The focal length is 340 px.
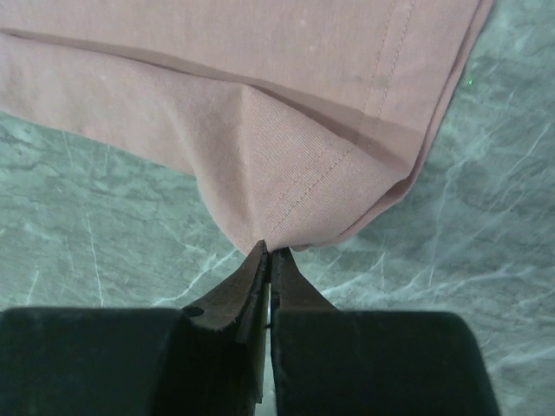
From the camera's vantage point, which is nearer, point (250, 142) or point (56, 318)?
point (56, 318)

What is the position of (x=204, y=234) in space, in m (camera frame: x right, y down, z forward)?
(-0.047, 0.016, 0.199)

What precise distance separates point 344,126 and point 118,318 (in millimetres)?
127

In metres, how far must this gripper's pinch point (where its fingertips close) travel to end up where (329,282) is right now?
0.055

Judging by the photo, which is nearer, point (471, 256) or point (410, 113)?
point (410, 113)

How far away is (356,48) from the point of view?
0.128 m

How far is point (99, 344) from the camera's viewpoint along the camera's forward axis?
3.2 cm

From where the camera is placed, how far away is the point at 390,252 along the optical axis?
0.169 metres

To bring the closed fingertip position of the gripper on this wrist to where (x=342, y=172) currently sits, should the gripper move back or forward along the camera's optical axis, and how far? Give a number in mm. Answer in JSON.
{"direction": "back", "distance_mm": 19}

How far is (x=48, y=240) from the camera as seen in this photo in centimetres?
24.6

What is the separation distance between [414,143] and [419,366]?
4.87 inches

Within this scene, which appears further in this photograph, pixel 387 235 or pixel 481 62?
pixel 387 235

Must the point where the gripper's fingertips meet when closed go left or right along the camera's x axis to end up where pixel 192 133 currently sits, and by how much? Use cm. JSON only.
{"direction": "left", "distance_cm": 3.6}

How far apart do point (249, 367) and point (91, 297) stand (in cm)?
25.1

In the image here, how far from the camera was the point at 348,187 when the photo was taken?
131 millimetres

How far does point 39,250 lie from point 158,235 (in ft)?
0.388

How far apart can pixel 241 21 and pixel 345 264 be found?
0.407 feet

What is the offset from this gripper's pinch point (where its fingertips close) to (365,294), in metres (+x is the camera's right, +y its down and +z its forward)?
(0.049, 0.029, 0.036)

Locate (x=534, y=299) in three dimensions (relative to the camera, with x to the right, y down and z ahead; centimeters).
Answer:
(11.7, 4.4, 15.8)

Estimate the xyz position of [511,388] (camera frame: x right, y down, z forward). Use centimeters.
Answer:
(12.6, 10.1, 18.7)

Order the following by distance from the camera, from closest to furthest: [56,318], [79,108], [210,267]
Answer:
[56,318] → [79,108] → [210,267]

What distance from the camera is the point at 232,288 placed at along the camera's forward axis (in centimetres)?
9.2

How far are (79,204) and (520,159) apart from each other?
9.50 inches

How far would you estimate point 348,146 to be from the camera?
0.430 feet

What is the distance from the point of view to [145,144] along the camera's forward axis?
175mm

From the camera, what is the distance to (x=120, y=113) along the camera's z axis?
0.168 meters

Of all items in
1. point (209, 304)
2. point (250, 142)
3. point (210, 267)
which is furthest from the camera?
point (210, 267)
